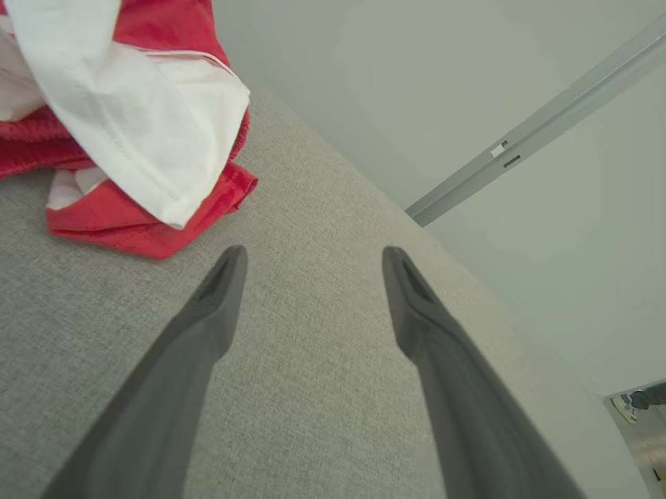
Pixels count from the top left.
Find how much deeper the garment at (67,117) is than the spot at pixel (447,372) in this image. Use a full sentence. Compared with the spot at pixel (447,372), the garment at (67,117) is farther from the lens by 4.1cm.
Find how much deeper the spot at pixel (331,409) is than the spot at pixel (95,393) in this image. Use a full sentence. Compared with the spot at pixel (95,393), the spot at pixel (331,409) is farther from the lens by 7.2cm.
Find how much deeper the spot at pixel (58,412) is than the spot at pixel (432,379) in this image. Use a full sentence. Compared with the spot at pixel (432,379), the spot at pixel (58,412) is farther from the lens by 4.2cm.
